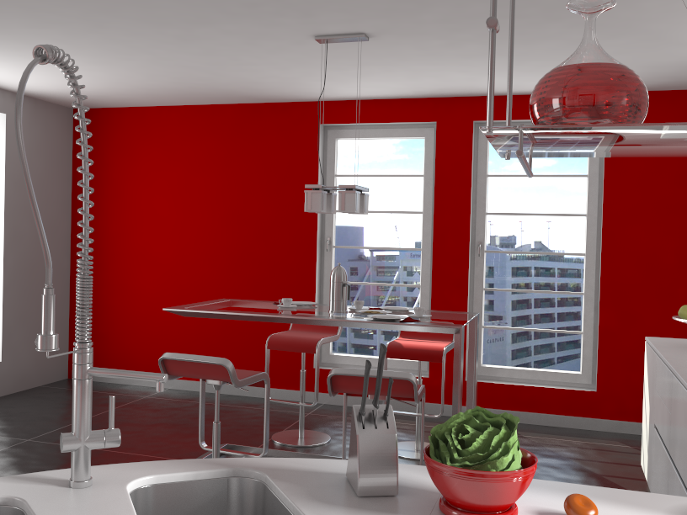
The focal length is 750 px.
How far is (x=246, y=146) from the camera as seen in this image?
660 cm

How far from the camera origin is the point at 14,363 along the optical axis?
6.45 meters

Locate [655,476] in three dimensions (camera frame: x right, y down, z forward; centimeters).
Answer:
(162, 114, 392)

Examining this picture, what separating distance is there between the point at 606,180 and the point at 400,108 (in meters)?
1.73

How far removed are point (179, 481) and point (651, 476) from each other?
10.5ft

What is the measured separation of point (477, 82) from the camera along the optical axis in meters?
5.52

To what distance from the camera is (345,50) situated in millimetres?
4660

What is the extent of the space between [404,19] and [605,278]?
285 centimetres

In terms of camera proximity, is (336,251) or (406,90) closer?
(406,90)

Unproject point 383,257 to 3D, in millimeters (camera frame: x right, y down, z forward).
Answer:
(341, -4, 6389)

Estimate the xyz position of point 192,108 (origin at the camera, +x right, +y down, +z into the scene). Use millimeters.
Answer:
(-1372, -1349, 6739)

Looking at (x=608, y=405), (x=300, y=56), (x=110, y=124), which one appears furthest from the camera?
(x=110, y=124)

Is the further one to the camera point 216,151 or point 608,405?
point 216,151

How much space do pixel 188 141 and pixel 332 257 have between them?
5.61ft

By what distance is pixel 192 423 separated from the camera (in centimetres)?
561

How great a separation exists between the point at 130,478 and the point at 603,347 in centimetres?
481

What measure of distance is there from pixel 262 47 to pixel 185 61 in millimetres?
696

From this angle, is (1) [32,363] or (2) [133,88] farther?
(1) [32,363]

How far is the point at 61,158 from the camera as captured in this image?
6949mm

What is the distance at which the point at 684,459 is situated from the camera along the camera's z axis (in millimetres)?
3035

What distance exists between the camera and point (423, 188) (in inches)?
247

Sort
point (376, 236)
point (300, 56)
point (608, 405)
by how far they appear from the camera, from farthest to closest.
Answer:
point (376, 236), point (608, 405), point (300, 56)

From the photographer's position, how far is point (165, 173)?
6826mm
